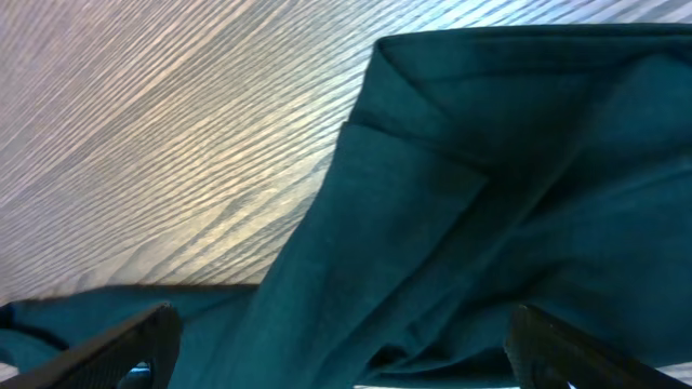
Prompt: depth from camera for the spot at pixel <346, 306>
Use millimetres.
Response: 196 mm

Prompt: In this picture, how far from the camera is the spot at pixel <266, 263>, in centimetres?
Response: 22.7 cm

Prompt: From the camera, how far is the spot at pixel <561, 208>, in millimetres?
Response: 159 mm

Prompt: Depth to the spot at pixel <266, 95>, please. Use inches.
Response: 8.2 in

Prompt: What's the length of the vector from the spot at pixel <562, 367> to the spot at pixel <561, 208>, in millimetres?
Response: 106 mm

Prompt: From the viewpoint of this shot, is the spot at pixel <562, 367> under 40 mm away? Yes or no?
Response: No

